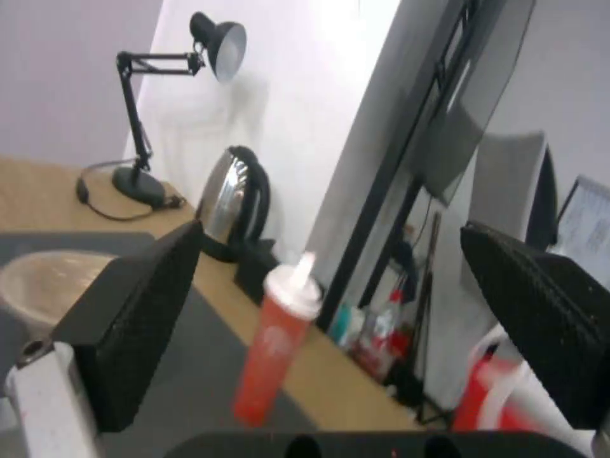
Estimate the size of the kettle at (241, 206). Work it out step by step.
Real span: about 19.7 cm
Opposite edges: (202, 192), (267, 216)
Span in the image = sqrt((267 - 202)^2 + (216 - 192)^2) = 69 px
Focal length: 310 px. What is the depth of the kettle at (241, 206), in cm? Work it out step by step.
Depth = focal length * real span / span in the image = 310 * 19.7 / 69 = 88.5 cm
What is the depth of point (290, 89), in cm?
89.8
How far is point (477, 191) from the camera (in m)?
1.704
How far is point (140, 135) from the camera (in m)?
0.896
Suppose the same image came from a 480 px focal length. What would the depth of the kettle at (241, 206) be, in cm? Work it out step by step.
Depth = focal length * real span / span in the image = 480 * 19.7 / 69 = 137.0 cm
